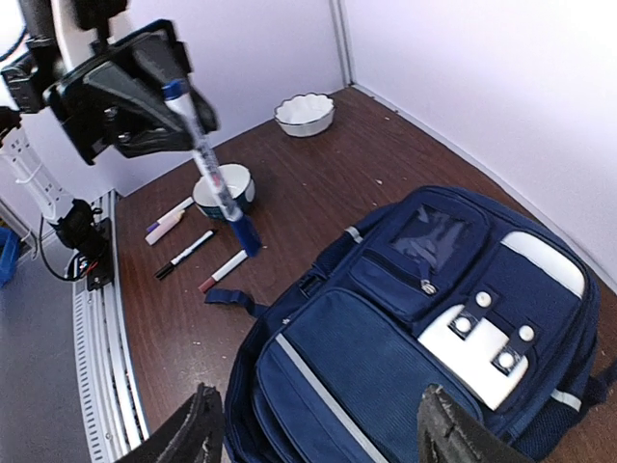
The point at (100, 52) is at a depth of 15.4 centimeters.
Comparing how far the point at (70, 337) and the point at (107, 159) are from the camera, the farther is the point at (107, 159).
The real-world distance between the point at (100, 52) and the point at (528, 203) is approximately 63.2 centimeters.
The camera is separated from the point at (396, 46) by 63.1 centimeters.
